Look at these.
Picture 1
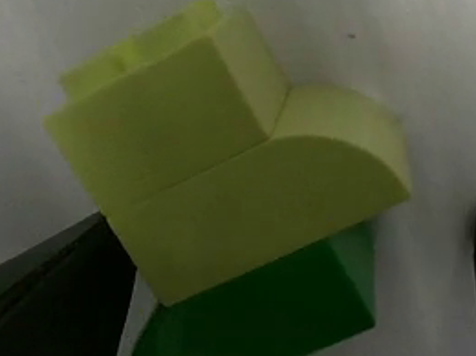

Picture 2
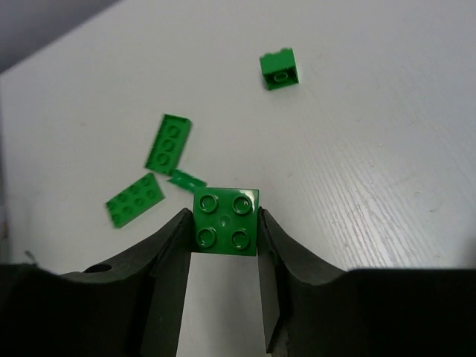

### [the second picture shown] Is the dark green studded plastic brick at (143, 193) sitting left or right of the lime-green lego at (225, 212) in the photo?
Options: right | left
left

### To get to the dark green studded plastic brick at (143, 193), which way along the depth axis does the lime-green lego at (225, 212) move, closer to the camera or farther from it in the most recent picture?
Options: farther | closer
farther

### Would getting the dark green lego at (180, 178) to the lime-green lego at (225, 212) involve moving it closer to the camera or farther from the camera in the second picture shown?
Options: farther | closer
closer

